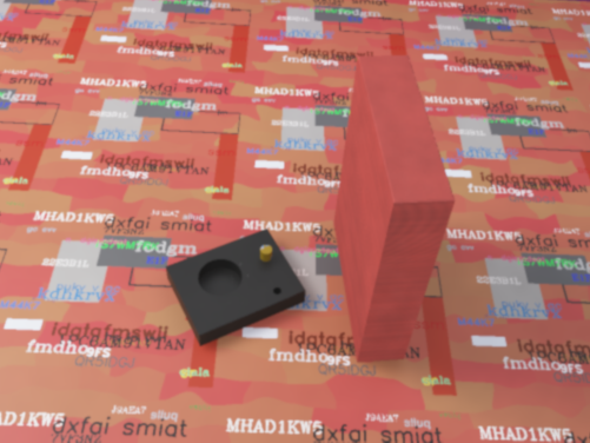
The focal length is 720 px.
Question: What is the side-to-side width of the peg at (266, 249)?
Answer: 1.0 centimeters

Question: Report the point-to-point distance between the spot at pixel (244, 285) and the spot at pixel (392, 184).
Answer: 19.9 centimeters

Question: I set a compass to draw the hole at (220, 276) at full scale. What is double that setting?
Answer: 3.5 centimeters

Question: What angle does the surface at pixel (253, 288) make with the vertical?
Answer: 90°

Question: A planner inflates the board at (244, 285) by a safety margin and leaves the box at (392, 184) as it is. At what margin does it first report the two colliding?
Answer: 3.4 centimeters

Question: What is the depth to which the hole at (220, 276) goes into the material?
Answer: 1.2 centimeters

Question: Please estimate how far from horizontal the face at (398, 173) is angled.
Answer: 0°

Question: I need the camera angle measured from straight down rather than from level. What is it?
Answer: 39°

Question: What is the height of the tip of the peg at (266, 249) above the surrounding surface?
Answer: 1.0 centimeters

